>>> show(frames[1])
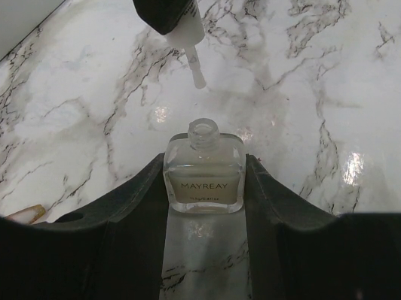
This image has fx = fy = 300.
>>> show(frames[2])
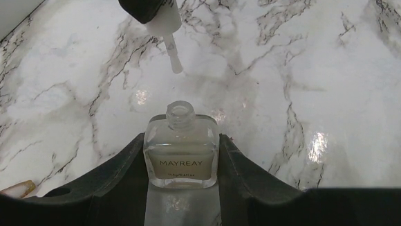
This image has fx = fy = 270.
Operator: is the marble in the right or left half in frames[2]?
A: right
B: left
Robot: A: right
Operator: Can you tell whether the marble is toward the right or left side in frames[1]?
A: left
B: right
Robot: B: right
